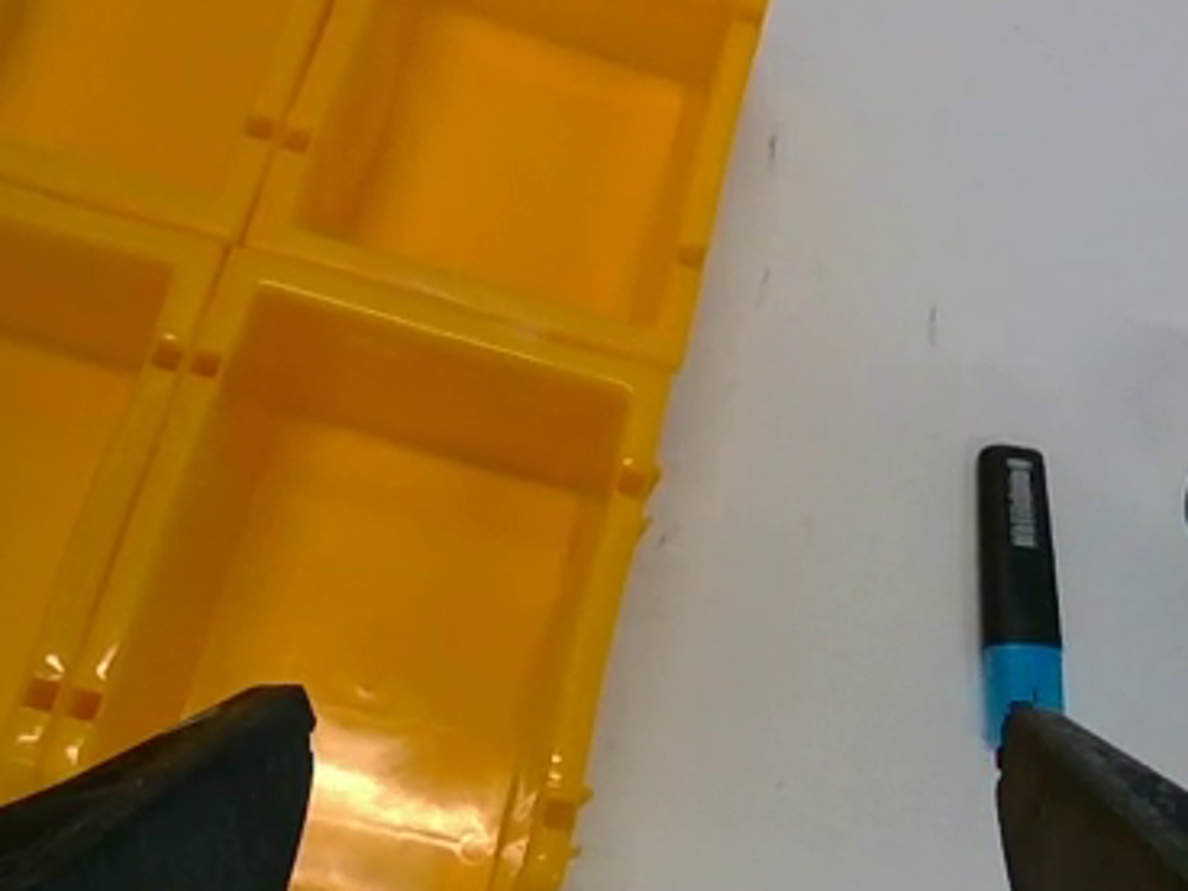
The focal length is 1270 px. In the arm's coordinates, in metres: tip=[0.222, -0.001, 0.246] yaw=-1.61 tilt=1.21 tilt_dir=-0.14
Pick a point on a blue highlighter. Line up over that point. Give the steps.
Blue highlighter: pixel (1015, 553)
Going straight down, the gripper lands at: (491, 873)
Error right in the picture ≈ 0.171 m
Error up in the picture ≈ 0.113 m
Picture right, in the arm's axes = (cos(yaw), sin(yaw)) = (cos(-1.61), sin(-1.61)) = (-0.039, -0.999)
Picture up, in the arm's axes = (-sin(yaw), cos(yaw)) = (0.999, -0.039)
Move = error right * picture right + error up * picture up = 0.171 * (-0.039, -0.999) + 0.113 * (0.999, -0.039) = (0.106, -0.175) m
Target = tip + move = (0.222, -0.001) + (0.106, -0.175) = (0.328, -0.176) m
Distance to move = sqrt(0.106^2 + (-0.175)^2) = 0.205 m
Already lined up (within 0.02 m)? 0.205 >= 0.02, so no
